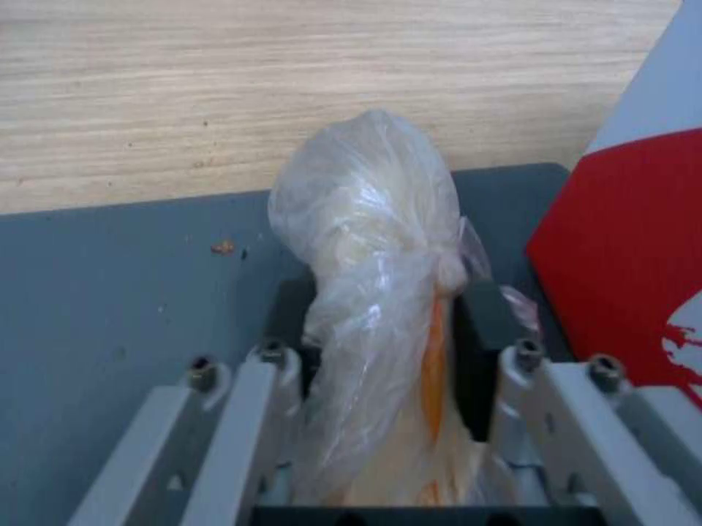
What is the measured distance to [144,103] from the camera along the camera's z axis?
208 mm

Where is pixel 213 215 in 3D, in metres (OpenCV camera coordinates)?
(-0.067, -0.017, 0.171)

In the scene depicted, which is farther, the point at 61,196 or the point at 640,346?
the point at 61,196

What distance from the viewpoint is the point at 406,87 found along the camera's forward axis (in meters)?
0.244

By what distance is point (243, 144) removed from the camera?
200 mm

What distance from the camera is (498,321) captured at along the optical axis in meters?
0.091

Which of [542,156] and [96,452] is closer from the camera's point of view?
[96,452]

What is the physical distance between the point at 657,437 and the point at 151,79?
260mm

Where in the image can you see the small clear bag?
(374, 220)

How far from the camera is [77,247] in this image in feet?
0.512

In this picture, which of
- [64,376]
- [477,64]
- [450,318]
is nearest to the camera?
[450,318]

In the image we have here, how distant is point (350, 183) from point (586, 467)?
0.078 meters

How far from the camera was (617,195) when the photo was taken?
4.87 inches

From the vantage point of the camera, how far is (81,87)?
208 millimetres

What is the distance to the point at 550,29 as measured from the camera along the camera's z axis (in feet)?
1.012

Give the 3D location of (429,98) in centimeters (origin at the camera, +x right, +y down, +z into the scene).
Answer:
(5.2, -8.3, 24.0)

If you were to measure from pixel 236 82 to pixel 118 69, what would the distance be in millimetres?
73

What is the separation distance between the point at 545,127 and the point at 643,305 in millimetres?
153
